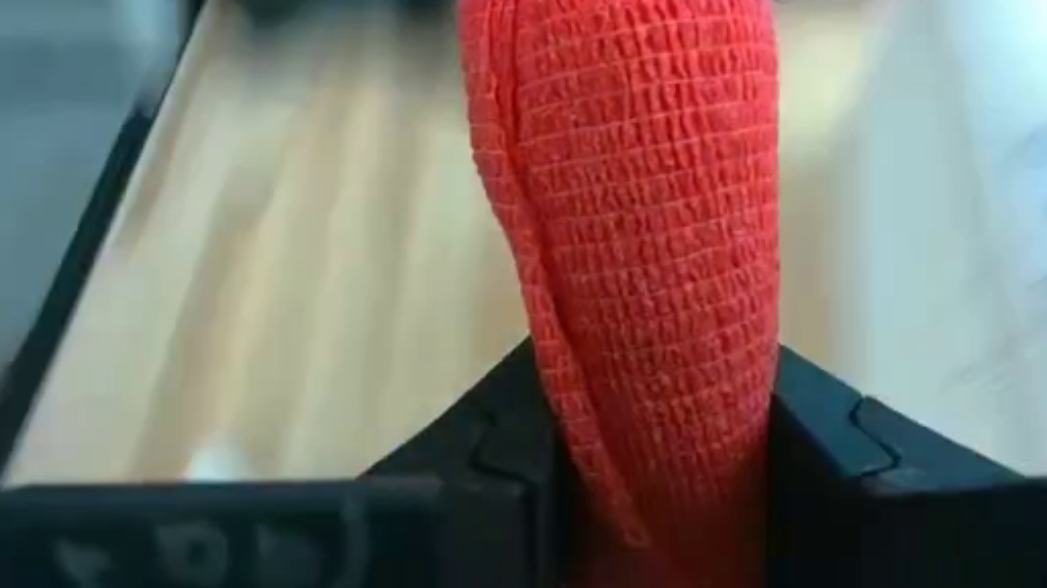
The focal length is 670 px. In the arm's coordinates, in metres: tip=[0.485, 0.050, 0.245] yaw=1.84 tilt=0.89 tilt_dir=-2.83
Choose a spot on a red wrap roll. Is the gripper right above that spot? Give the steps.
Red wrap roll: at (631, 178)
Going straight down, the gripper lands at: (662, 350)
Gap right in the picture ≈ -0.004 m
Gap up in the picture ≈ -0.001 m
Picture right, in the arm's axes = (cos(yaw), sin(yaw)) = (cos(1.84), sin(1.84)) = (-0.266, 0.964)
Picture up, in the arm's axes = (-sin(yaw), cos(yaw)) = (-0.964, -0.266)
Move = gap right × picture right + gap up × picture up = -0.004 × (-0.266, 0.964) + (-0.001) × (-0.964, -0.266) = (0.002, -0.004) m
Target = tip + move = (0.485, 0.050) + (0.002, -0.004) = (0.487, 0.046) m
Length of the move = √(0.002² + (-0.004)²) = 0.004 m
Lined up (within 0.02 m)? 0.004 < 0.02, so yes
